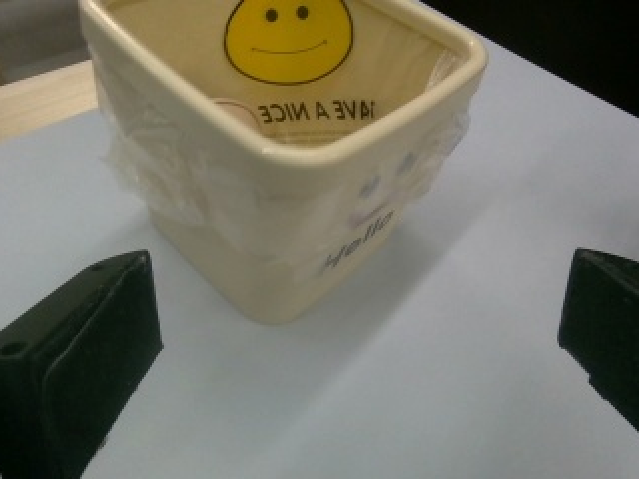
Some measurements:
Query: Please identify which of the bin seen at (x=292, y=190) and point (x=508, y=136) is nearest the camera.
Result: the bin seen at (x=292, y=190)
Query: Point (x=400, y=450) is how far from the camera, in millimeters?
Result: around 238 mm
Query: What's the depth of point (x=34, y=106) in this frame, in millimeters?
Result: around 389 mm
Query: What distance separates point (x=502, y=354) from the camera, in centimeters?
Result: around 28.4 cm
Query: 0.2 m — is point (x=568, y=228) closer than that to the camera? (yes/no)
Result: no
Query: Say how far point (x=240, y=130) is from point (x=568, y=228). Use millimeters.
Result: around 318 mm
